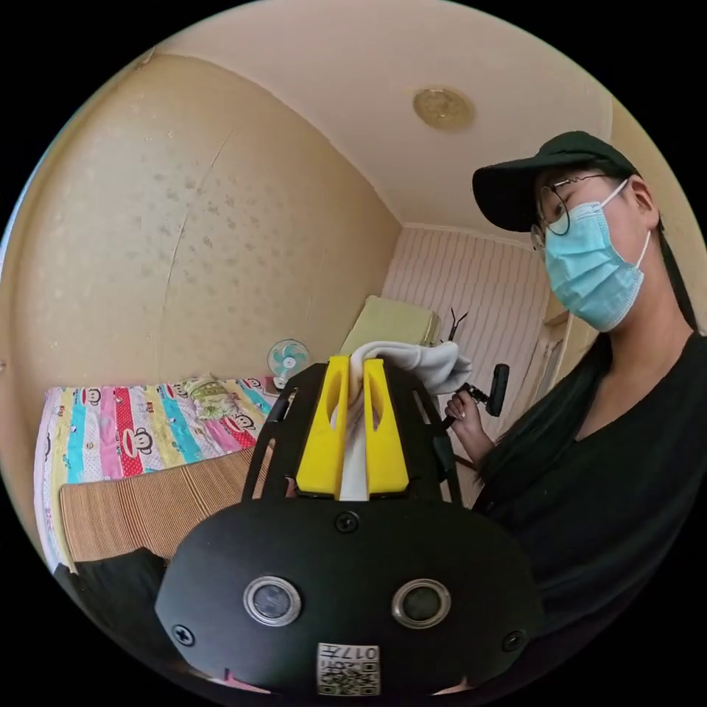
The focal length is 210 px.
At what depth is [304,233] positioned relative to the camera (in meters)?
1.663

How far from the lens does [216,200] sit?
0.962m

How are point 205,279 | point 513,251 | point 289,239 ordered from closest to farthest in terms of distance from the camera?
point 205,279 → point 289,239 → point 513,251

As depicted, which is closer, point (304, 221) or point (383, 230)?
point (304, 221)

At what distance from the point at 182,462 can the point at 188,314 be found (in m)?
0.999

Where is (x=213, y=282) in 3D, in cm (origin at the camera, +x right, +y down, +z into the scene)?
(-105.4, -56.6, 123.3)

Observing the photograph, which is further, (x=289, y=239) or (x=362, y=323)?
(x=362, y=323)

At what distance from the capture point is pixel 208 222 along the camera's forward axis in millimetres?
997

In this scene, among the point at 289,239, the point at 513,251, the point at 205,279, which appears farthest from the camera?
the point at 513,251

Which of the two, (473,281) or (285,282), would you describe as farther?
(473,281)

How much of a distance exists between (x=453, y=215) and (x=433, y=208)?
0.904 feet

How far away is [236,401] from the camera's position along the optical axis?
1393mm

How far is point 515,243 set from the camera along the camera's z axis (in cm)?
208.2

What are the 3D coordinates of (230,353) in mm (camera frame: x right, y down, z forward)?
(-1076, -62, 1566)

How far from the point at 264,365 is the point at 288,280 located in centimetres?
83.0

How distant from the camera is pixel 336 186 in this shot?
1.649 m

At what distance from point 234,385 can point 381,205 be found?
8.895 ft

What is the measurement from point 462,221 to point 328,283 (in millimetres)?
1999

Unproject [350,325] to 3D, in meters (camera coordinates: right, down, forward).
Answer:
(-0.098, -0.470, 2.745)

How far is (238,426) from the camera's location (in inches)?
45.91

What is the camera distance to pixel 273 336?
6.131ft

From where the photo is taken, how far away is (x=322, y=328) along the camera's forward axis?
2345mm

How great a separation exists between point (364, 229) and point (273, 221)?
4.034 ft
